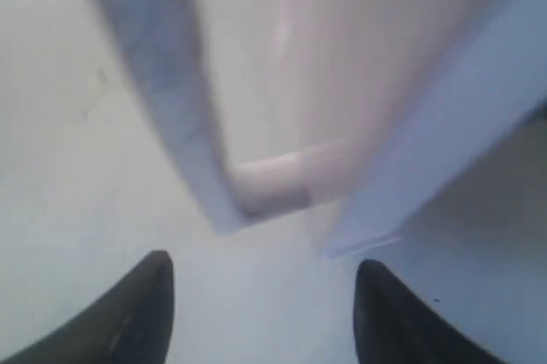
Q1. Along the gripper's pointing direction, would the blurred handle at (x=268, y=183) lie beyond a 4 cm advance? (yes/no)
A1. Yes.

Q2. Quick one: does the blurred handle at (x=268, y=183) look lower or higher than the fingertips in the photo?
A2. Higher.

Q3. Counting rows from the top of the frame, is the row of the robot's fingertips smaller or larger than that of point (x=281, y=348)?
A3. Smaller.

